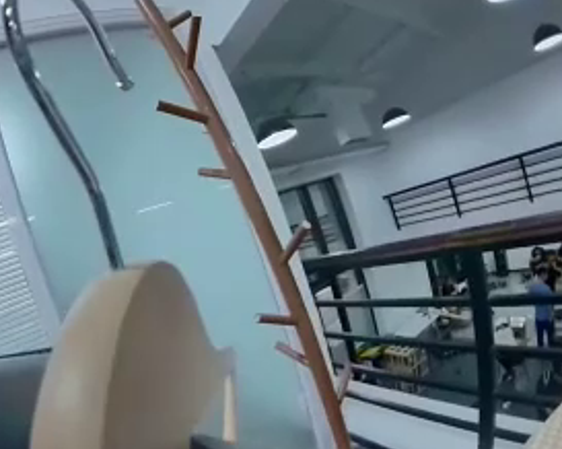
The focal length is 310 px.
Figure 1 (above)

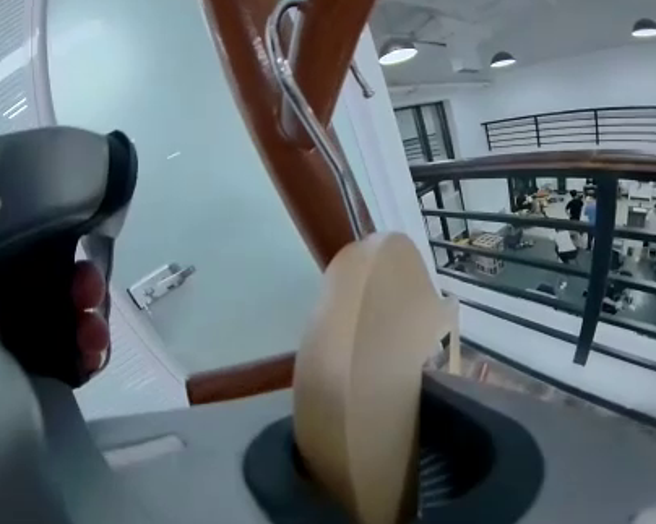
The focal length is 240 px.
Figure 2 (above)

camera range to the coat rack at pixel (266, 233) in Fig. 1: 0.59 meters
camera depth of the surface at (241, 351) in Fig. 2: 0.94 meters
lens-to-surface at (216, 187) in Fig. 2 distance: 0.82 meters
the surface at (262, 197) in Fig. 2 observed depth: 0.90 meters
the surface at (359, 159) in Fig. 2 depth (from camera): 0.98 meters
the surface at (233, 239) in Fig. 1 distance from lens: 1.43 meters
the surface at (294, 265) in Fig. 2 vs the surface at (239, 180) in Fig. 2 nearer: the surface at (239, 180) in Fig. 2
